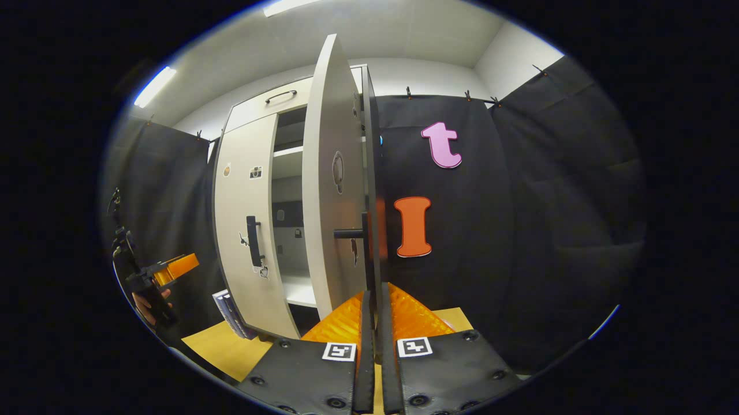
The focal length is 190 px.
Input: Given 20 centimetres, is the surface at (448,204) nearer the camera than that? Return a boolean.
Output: False
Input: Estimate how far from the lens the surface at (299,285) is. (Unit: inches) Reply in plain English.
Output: The range from the camera to the surface at (299,285) is 12.3 inches.
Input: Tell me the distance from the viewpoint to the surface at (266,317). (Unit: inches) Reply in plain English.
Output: In this image, the depth of the surface at (266,317) is roughly 9.5 inches.
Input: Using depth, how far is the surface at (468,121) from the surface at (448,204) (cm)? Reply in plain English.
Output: Going straight from the surface at (468,121) to the surface at (448,204) covers 30.7 centimetres.
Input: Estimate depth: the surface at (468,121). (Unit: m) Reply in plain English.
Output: In this image, the depth of the surface at (468,121) is roughly 0.439 metres.
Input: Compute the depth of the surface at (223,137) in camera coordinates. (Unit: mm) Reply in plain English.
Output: The surface at (223,137) sits 255 millimetres from the camera.
